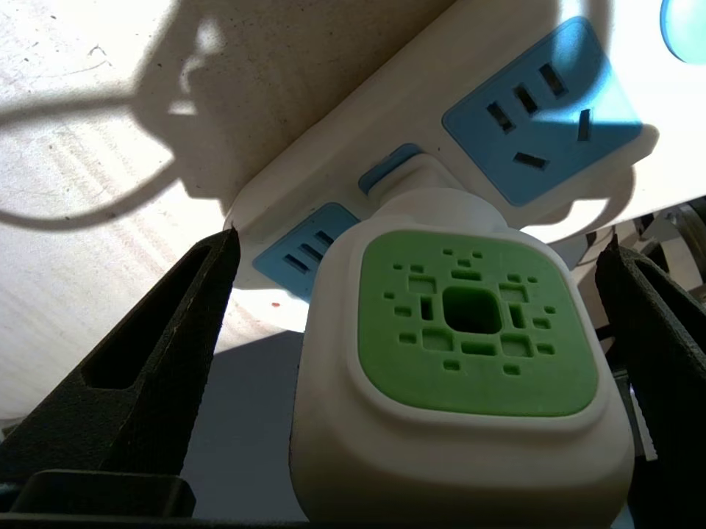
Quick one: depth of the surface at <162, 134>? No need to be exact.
15 centimeters

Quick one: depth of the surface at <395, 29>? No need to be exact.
12 centimeters

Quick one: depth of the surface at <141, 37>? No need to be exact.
13 centimeters

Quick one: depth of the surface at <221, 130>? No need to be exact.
15 centimeters

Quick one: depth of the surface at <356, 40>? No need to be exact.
13 centimeters

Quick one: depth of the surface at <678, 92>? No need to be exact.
14 centimeters

